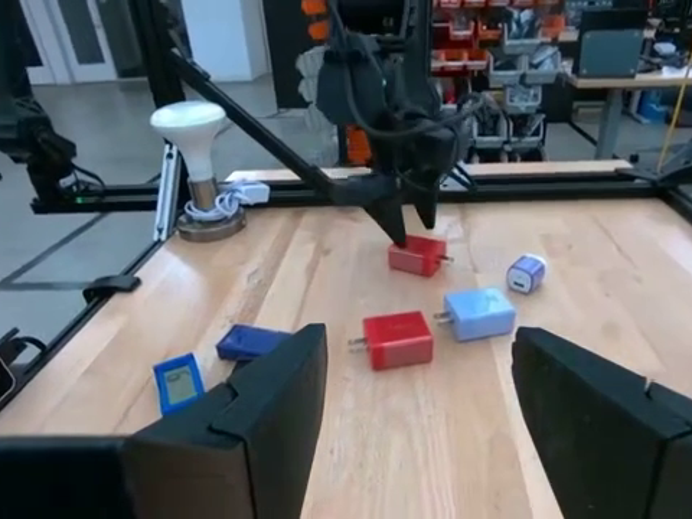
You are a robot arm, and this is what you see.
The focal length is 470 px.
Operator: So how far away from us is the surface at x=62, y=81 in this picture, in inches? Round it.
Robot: 215 in.
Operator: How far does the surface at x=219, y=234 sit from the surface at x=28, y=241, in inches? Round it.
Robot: 109 in.
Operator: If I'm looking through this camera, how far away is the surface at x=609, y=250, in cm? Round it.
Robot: 55 cm.
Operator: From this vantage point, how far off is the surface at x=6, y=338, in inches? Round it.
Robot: 17 in.
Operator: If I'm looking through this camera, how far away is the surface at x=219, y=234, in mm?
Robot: 661 mm.
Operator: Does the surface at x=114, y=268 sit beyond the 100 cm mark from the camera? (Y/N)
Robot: Y.
